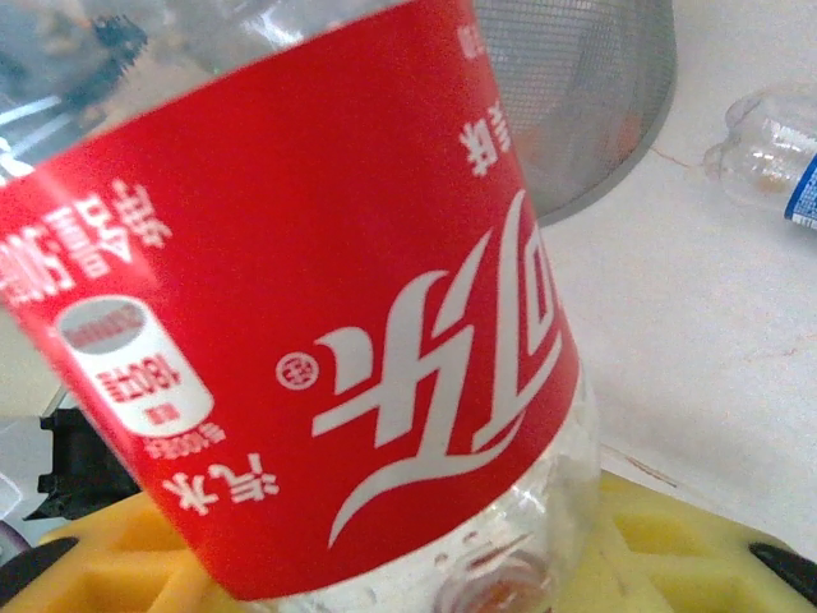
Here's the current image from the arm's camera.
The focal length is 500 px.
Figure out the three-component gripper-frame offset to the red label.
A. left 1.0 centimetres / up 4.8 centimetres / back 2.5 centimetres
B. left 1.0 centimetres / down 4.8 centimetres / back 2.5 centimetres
A.
